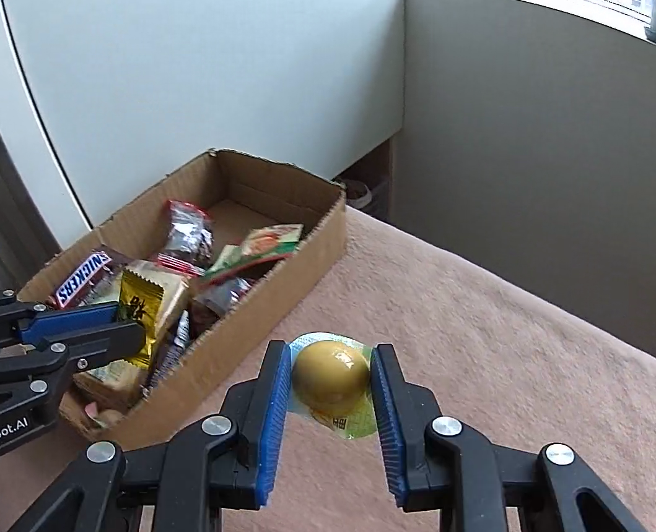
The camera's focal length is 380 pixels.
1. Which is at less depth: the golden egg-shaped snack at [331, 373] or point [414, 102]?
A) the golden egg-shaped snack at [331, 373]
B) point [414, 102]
A
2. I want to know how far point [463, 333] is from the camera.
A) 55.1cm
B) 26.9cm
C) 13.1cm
B
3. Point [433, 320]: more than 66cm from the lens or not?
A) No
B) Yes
A
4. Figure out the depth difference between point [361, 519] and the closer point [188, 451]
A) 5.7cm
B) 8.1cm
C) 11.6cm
C
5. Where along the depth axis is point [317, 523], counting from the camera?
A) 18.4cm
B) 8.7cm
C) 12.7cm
A
